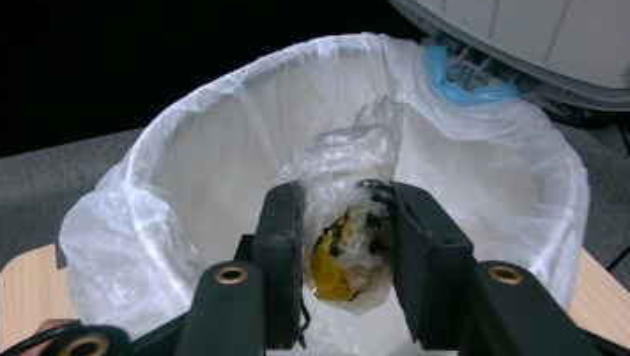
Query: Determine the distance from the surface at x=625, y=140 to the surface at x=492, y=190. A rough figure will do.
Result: 165cm
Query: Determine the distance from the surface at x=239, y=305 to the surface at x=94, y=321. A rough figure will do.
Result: 16cm
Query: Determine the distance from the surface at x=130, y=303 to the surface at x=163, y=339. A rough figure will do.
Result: 11cm
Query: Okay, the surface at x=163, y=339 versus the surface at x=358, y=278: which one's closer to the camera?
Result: the surface at x=163, y=339
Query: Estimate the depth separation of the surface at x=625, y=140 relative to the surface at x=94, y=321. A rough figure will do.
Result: 129cm
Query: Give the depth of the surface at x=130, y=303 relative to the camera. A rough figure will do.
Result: 16cm
